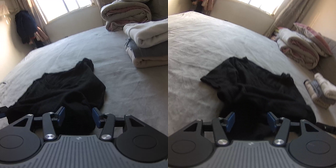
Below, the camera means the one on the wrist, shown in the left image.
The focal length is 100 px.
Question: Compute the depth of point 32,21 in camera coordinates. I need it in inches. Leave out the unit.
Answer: 70.4

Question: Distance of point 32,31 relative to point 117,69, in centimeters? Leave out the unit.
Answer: 246.2

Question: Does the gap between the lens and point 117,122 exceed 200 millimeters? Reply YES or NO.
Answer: NO

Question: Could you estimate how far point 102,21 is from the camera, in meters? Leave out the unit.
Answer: 2.009

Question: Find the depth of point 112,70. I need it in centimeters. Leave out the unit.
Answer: 32.5

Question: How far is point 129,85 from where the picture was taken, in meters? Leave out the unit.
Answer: 0.245

